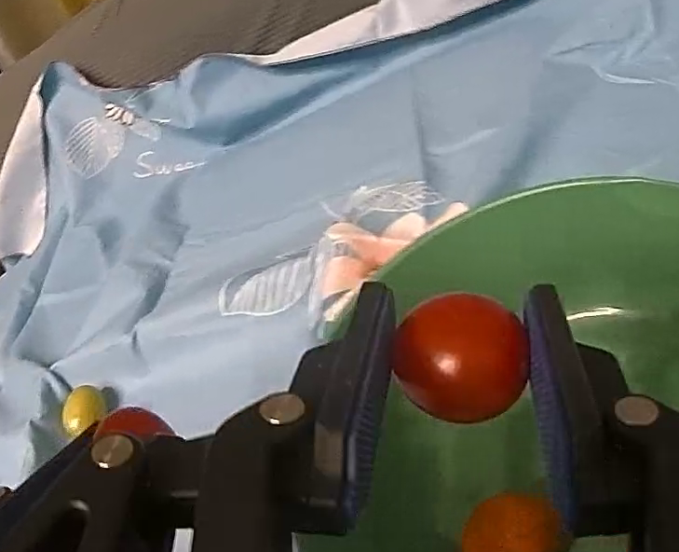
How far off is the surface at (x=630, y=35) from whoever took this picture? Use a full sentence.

The surface at (x=630, y=35) sits 376 mm from the camera.

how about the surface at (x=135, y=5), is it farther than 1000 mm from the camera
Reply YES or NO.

NO.

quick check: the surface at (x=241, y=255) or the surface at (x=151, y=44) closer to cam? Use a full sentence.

Looking at the surface at (x=241, y=255) and the surface at (x=151, y=44), the camera sits closer to the surface at (x=241, y=255).

